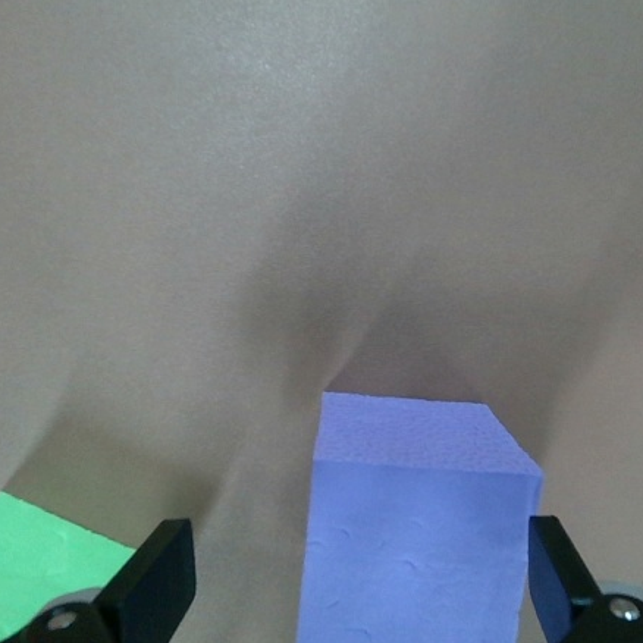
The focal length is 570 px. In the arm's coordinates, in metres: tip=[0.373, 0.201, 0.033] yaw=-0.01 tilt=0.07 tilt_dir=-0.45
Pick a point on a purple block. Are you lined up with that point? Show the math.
Purple block: pixel (416, 530)
Where the gripper would land: (360, 526)
Gap right in the image ≈ 0.014 m
Gap up in the image ≈ 0.010 m
Image right, in the arm's axes = (cos(yaw), sin(yaw)) = (cos(-0.01), sin(-0.01)) = (1.000, -0.010)
Image up, in the arm's axes = (-sin(yaw), cos(yaw)) = (0.010, 1.000)
Move = gap right × image right + gap up × image up = 0.014 × (1.000, -0.010) + 0.010 × (0.010, 1.000) = (0.014, 0.010) m
Goal = tip + move = (0.373, 0.201) + (0.014, 0.010) = (0.387, 0.211) m
Distance to move = √(0.014² + 0.010²) = 0.017 m
Lined up (within 0.02 m)? 0.017 < 0.02, so yes
